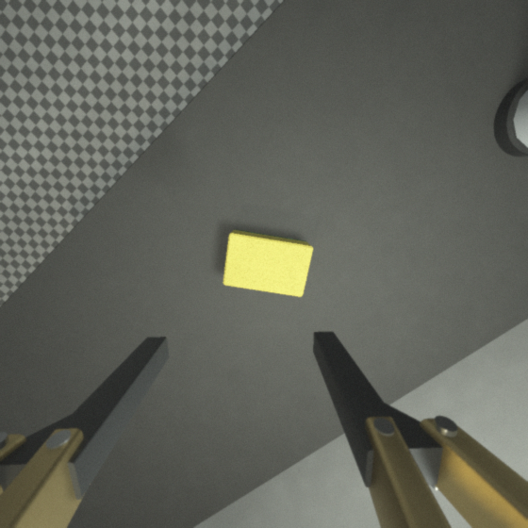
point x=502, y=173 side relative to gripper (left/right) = right
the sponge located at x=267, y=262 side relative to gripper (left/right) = right
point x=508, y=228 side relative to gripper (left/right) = right
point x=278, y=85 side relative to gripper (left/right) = right
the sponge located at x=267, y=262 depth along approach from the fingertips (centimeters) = 19.7
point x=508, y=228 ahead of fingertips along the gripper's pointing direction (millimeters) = 227
